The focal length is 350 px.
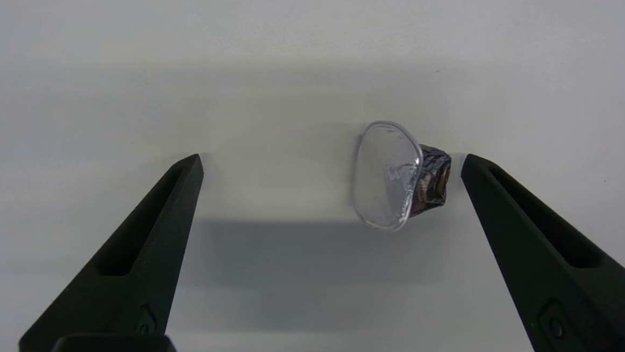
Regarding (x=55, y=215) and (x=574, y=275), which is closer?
(x=574, y=275)

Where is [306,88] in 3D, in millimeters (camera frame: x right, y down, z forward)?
(-2, -31, 124)

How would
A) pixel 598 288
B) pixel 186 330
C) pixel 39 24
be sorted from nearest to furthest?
1. pixel 598 288
2. pixel 39 24
3. pixel 186 330

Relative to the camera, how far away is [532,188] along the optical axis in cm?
13.4

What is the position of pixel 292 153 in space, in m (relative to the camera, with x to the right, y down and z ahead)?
(-0.007, -0.008, 0.129)

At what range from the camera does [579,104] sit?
0.415 ft

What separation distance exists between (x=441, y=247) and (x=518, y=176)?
0.040 meters

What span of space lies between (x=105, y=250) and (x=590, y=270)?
10.7 centimetres

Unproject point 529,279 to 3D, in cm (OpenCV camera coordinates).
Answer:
(5.4, 2.6, 8.5)

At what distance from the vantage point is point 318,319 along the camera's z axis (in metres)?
0.146

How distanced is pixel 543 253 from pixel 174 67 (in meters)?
0.124

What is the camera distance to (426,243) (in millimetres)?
138

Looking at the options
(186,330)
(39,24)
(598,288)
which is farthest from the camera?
(186,330)

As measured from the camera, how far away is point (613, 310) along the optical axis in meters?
0.064

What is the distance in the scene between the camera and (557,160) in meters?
0.131

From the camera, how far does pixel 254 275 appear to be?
141 mm

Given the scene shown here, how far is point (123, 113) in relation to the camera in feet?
0.411

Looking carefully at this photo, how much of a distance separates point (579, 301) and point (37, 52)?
17.3cm

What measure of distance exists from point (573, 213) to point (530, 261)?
7.2 centimetres

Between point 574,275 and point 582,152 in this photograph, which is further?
point 582,152

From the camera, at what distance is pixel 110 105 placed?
0.125 metres

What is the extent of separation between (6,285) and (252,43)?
0.463 feet
